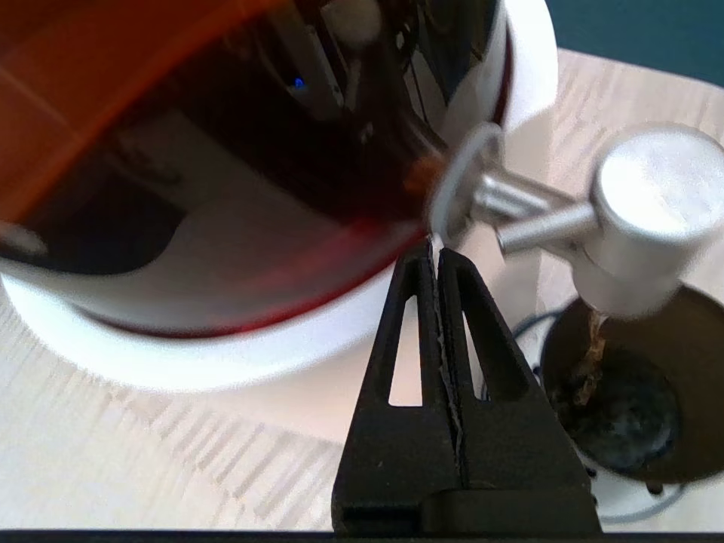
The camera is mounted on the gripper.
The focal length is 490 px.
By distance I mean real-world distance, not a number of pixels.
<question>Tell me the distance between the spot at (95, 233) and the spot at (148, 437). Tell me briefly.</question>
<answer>roughly 35.0 centimeters</answer>
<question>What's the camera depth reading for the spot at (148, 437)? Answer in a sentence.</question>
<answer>That's 40.0 centimeters.</answer>
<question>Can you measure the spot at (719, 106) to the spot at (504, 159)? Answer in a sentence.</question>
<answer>It comes to 35.3 centimeters.</answer>
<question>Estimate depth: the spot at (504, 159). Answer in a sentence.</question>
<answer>That's 14.2 centimeters.</answer>
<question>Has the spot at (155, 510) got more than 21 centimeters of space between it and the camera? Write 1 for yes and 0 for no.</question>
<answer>1</answer>
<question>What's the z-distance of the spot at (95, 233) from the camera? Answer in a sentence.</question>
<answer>The camera is 10.2 centimeters from the spot at (95, 233).</answer>
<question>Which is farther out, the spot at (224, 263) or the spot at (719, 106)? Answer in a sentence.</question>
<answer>The spot at (719, 106) is further.</answer>
